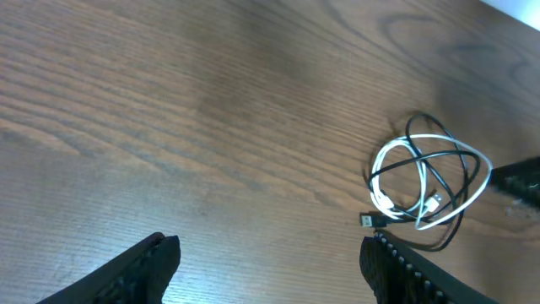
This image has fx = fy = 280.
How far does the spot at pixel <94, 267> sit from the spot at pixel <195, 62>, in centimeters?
It's about 22.1 cm.
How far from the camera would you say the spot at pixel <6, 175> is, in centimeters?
Around 23.5 cm.
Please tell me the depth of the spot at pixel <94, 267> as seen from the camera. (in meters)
It's 0.250 m away.
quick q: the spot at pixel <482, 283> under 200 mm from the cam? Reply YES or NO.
NO
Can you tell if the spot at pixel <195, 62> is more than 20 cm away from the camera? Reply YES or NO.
YES
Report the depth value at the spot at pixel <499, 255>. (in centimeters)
The spot at pixel <499, 255> sits about 39.3 cm away.
